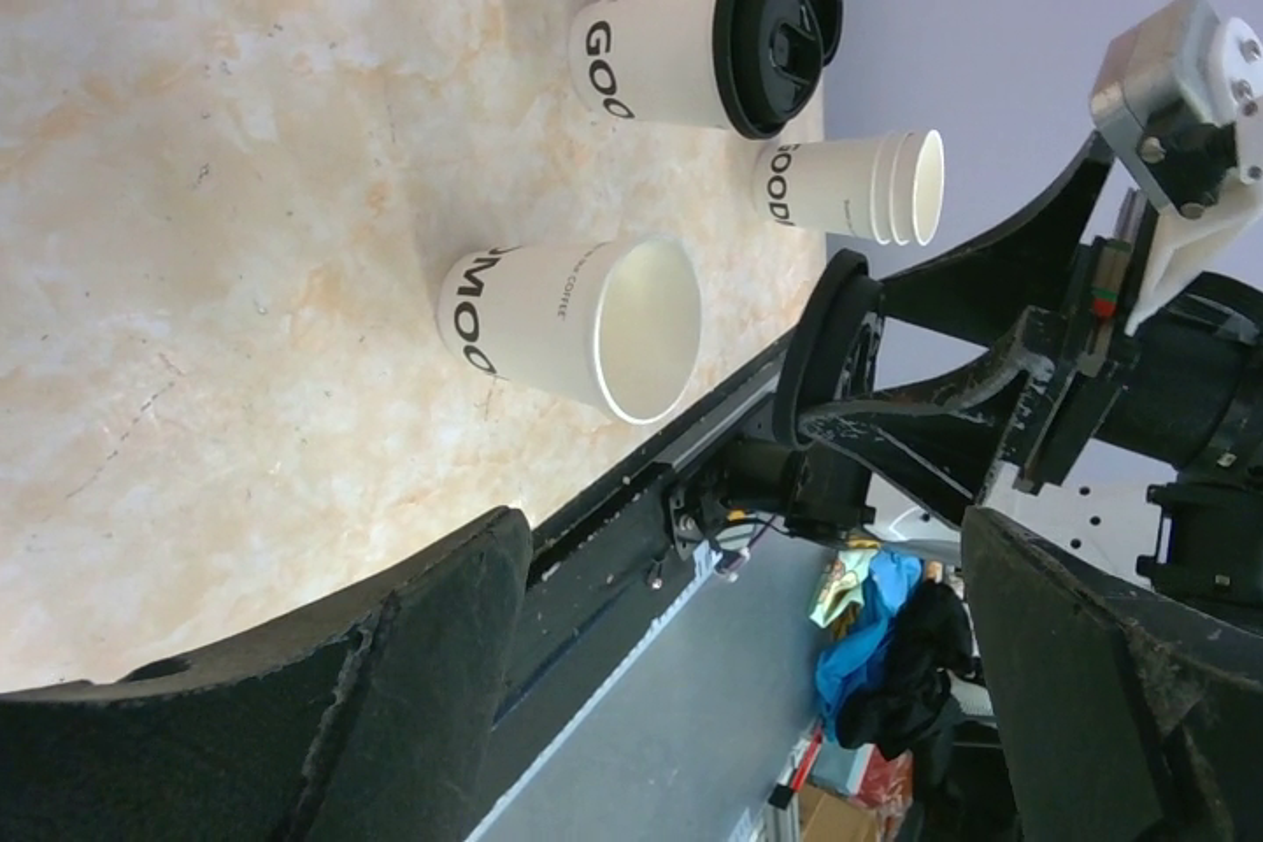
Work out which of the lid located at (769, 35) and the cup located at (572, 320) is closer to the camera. the cup
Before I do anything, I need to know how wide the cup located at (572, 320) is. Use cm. 6.8 cm
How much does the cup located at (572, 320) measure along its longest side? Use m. 0.129 m
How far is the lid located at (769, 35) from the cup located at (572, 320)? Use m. 0.180 m
